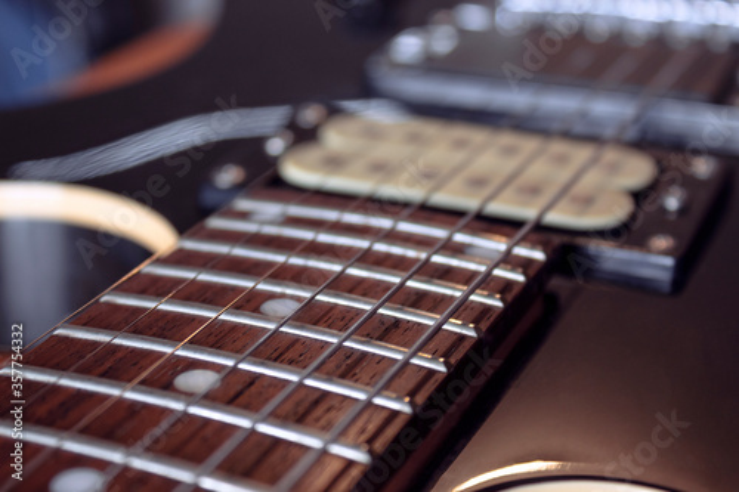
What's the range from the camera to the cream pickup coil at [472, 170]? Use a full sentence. In this image, the depth of the cream pickup coil at [472, 170] is roughly 24.1 cm.
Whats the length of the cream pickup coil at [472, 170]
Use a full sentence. Tip to tip, the cream pickup coil at [472, 170] measures about 6.3 cm.
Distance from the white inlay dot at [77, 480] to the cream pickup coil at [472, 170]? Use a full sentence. The straight-line distance between the cream pickup coil at [472, 170] and the white inlay dot at [77, 480] is 10.2 cm.
